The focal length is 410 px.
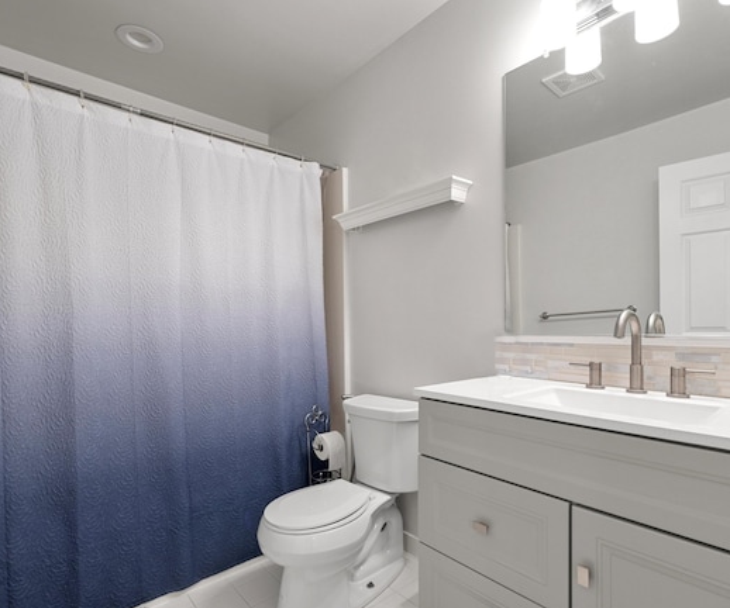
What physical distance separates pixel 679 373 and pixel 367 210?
1401 millimetres

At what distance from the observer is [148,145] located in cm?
172

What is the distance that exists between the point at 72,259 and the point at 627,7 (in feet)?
6.39

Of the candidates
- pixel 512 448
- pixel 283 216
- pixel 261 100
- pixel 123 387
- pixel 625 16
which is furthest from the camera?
pixel 261 100

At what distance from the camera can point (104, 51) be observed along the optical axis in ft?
6.72

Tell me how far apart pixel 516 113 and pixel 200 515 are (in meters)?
2.04

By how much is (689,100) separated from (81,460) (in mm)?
2237

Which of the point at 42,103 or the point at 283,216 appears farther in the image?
the point at 283,216

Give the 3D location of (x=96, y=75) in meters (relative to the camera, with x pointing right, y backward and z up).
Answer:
(-1.36, -2.23, 1.16)

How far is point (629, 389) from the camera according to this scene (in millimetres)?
1126

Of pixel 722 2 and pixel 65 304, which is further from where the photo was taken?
pixel 65 304

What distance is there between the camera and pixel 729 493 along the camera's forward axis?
2.13 ft

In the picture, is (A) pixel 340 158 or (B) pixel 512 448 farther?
(A) pixel 340 158

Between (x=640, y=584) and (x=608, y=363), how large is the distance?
0.66m

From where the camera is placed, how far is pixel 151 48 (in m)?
2.03

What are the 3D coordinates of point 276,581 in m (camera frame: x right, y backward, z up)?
(-0.38, -1.70, -1.20)

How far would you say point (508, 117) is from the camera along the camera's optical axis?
1.52 metres

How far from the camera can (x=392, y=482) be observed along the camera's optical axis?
1.64 metres

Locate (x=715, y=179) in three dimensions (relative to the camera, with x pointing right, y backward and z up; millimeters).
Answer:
(931, -1074, 328)

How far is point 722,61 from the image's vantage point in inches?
43.0

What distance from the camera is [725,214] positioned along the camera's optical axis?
1.05m

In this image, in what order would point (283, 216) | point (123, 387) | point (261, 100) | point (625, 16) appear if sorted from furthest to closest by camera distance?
point (261, 100)
point (283, 216)
point (123, 387)
point (625, 16)

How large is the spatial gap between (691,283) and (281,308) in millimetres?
1594
